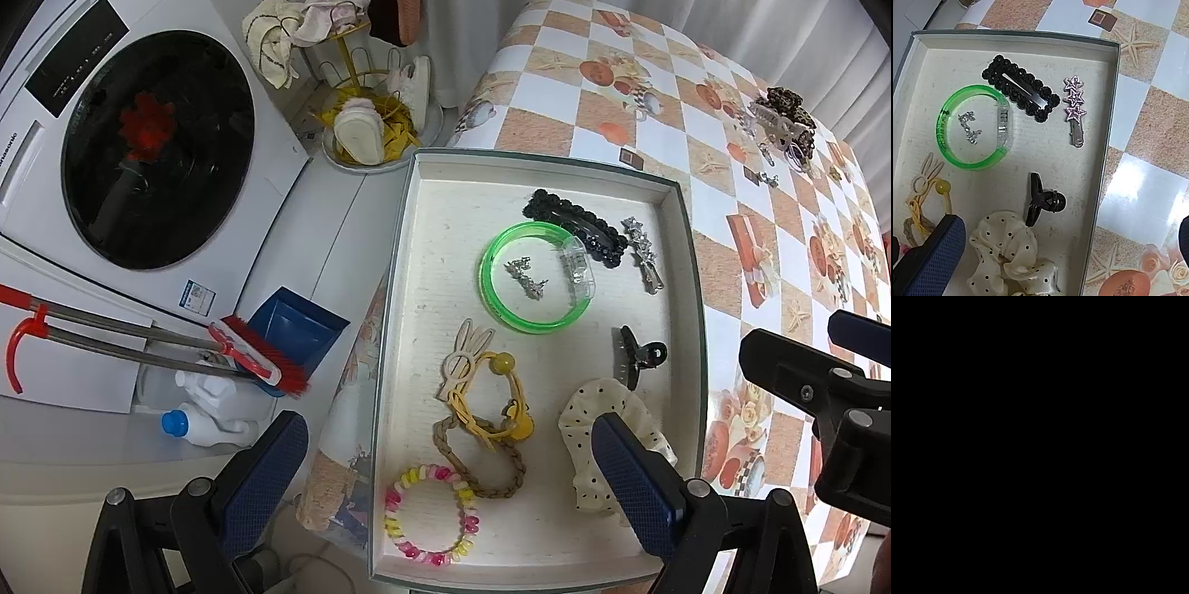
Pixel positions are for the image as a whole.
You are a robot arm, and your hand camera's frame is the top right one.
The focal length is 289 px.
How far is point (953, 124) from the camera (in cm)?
25.5
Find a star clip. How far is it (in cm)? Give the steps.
Position in the image: (1075, 111)
Opposite edges: (1072, 76), (1078, 147)
Apparent size = √((1078 - 1072)² + (147 - 76)²) = 71 px
Real size ≈ 6.3 cm
Depth = focal length × real size / apparent size = 289 × 6.3 / 71 = 25.6 cm
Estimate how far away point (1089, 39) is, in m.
0.23
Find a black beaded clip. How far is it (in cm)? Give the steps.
Position in the image: (1021, 95)
Opposite edges: (1010, 100), (1032, 74)
Apparent size = √((1032 - 1010)² + (100 - 74)²) = 34 px
Real size ≈ 3.0 cm
Depth = focal length × real size / apparent size = 289 × 3.0 / 34 = 25.5 cm
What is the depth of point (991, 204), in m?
0.24
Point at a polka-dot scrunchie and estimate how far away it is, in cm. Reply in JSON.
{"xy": [1015, 273], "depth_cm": 20.4}
